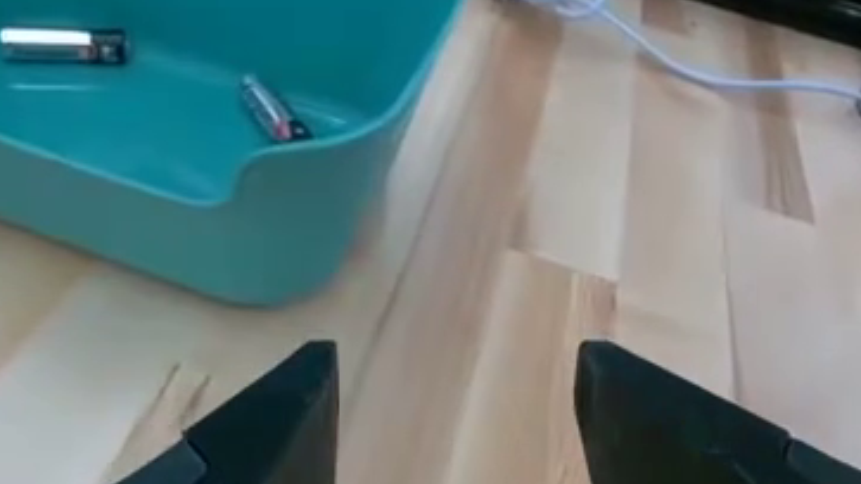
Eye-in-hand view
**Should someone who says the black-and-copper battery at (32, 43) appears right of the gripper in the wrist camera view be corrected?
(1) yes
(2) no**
(1) yes

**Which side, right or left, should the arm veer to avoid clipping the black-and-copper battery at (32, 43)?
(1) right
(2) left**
(1) right

